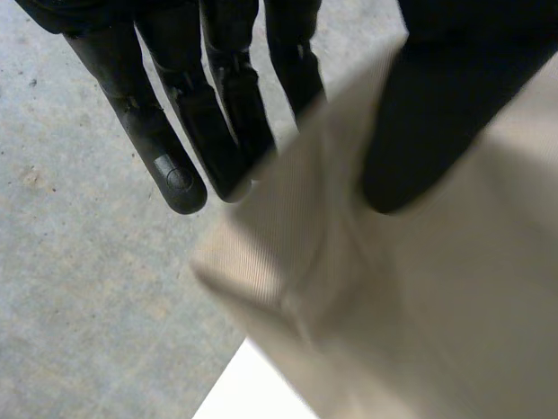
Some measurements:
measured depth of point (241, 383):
48 centimetres
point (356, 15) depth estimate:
64 centimetres
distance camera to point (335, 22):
63 centimetres
